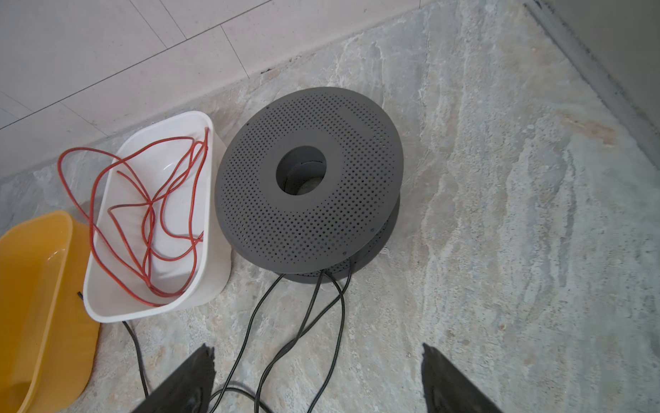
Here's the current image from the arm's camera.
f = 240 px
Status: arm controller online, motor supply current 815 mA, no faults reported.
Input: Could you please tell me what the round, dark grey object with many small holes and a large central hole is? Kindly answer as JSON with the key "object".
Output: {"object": "spool"}
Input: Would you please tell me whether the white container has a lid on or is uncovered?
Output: The white container is uncovered, with no lid on it.
Input: Distance from camera to the surface at (153, 165) minus distance to the surface at (167, 266): what is it in inches? No need to be exact.
Output: 2 inches.
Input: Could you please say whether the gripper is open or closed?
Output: It is open.
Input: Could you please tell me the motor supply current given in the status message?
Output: 815 mA
Input: Which lies at a shorter distance from the camera: the grey perforated spool at (319, 223) or the surface at (206, 107)?
Output: The grey perforated spool at (319, 223).
